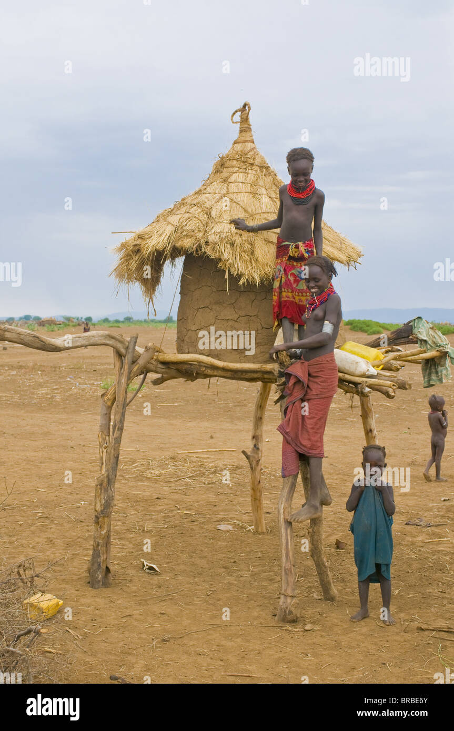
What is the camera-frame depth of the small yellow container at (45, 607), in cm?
501.6
